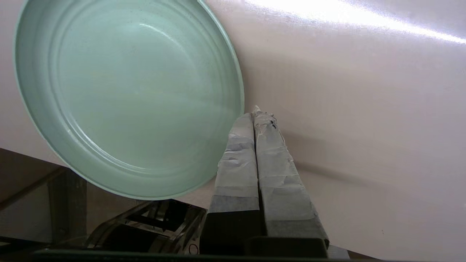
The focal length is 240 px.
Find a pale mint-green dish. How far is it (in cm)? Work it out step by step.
Pixel: (130, 81)
Edge pixels: (23, 99), (243, 99)
Size in the image = 243 − 23 = 220 px
Actual size ≈ 19.2 cm
Depth = focal length × actual size / size in the image = 240 × 19.2 / 220 = 20.9 cm
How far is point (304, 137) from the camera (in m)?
0.195
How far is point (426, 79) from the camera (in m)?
0.166
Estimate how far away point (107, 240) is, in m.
0.487
